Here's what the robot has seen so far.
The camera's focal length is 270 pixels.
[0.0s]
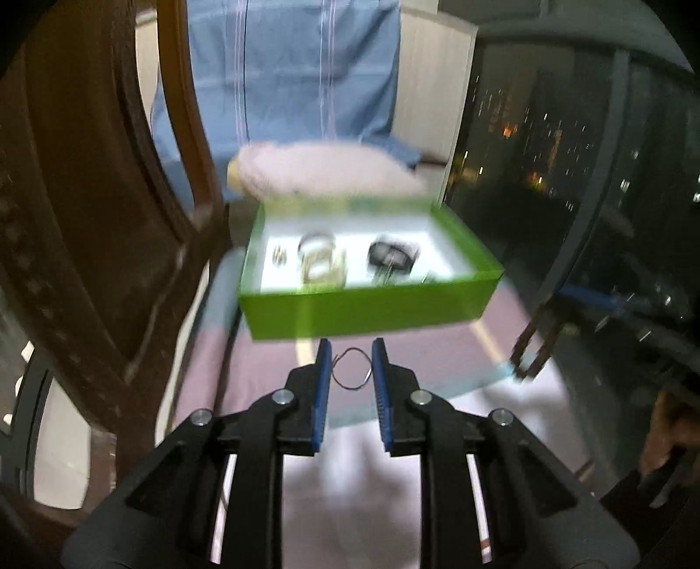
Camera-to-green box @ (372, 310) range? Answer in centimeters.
27 centimetres
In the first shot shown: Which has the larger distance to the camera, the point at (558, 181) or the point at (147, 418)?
The point at (558, 181)
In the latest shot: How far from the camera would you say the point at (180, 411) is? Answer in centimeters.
16 centimetres
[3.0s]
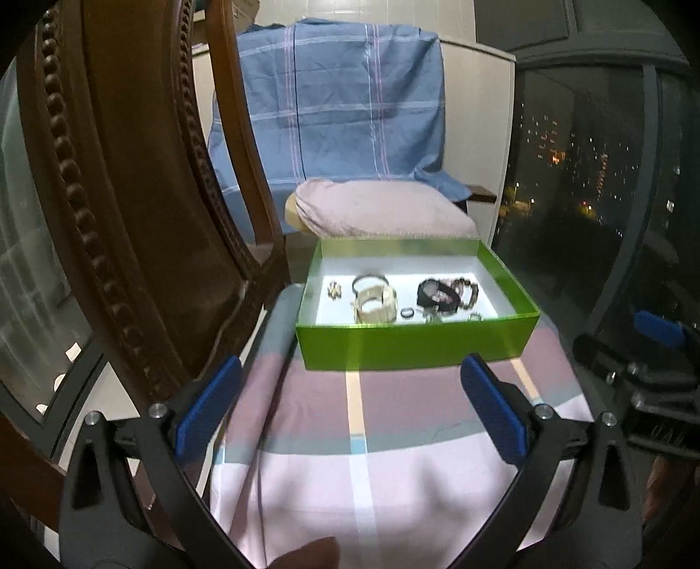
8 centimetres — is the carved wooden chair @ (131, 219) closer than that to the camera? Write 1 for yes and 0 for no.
0
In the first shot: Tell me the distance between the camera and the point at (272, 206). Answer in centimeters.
38 centimetres
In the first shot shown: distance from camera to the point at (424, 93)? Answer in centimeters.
92 centimetres
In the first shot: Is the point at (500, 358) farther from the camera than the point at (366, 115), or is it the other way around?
The point at (366, 115)
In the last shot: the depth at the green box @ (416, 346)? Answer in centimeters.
27 centimetres
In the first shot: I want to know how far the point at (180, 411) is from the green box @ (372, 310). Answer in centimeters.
20 centimetres
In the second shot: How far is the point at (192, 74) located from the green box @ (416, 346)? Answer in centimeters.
36 centimetres
